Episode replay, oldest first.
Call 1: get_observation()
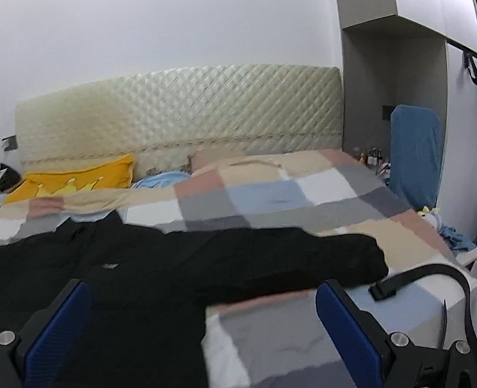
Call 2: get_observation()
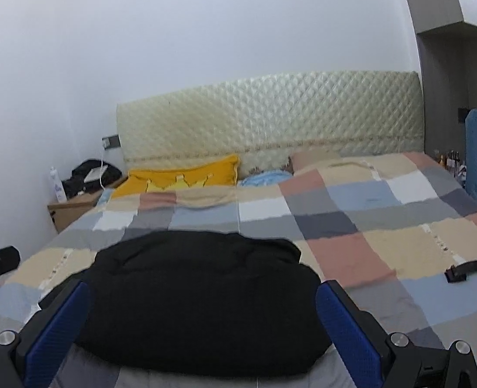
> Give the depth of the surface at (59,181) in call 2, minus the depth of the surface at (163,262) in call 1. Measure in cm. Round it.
77cm
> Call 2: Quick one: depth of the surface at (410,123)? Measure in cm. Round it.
119cm
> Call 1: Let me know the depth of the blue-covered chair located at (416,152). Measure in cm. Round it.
96cm
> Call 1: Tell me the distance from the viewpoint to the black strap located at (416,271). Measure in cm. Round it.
52cm
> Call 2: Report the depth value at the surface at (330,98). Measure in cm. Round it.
124cm
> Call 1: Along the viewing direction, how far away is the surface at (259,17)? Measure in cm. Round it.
116cm
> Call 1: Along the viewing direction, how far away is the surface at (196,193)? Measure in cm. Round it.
96cm
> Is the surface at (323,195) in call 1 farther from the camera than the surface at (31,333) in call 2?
Yes
